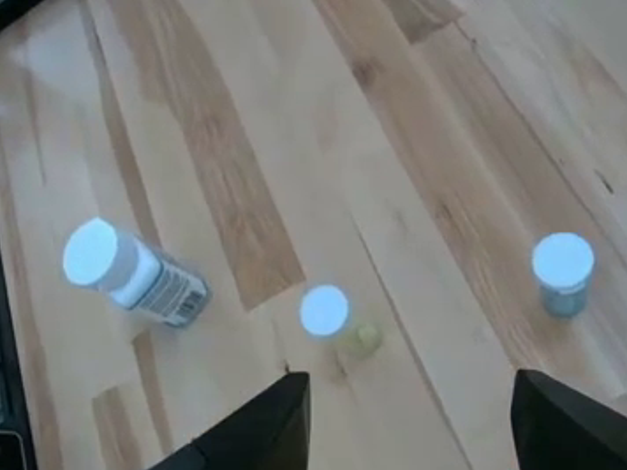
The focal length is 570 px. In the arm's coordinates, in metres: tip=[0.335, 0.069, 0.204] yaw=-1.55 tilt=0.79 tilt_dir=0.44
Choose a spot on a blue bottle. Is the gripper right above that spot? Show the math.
Blue bottle: pixel (560, 271)
Going straight down, the gripper lands at: (538, 465)
Error right in the image ~ 0.025 m
Error up in the image ~ 0.079 m
Image right, in the arm's axes = (cos(yaw), sin(yaw)) = (cos(-1.55), sin(-1.55)) = (0.021, -1.000)
Image up, in the arm's axes = (-sin(yaw), cos(yaw)) = (1.000, 0.021)
Move = error right * image right + error up * image up = 0.025 * (0.021, -1.000) + 0.079 * (1.000, 0.021) = (0.080, -0.023) m
Goal = tip + move = (0.335, 0.069) + (0.080, -0.023) = (0.415, 0.046) m
Length of the move = sqrt(0.080**2 + (-0.023)**2) = 0.083 m
Lined up (within 0.02 m)? 0.083 >= 0.02, so no
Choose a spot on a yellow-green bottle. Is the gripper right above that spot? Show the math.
Yellow-green bottle: pixel (328, 317)
Going straight down, the gripper lands at: (538, 465)
Error right in the image ~ -0.088 m
Error up in the image ~ 0.069 m
Image right, in the arm's axes = (cos(yaw), sin(yaw)) = (cos(-1.55), sin(-1.55)) = (0.021, -1.000)
Image up, in the arm's axes = (-sin(yaw), cos(yaw)) = (1.000, 0.021)
Move = error right * image right + error up * image up = -0.088 * (0.021, -1.000) + 0.069 * (1.000, 0.021) = (0.067, 0.089) m
Goal = tip + move = (0.335, 0.069) + (0.067, 0.089) = (0.402, 0.158) m
Length of the move = sqrt(0.067**2 + 0.089**2) = 0.111 m
Lined up (within 0.02 m)? 0.111 >= 0.02, so no
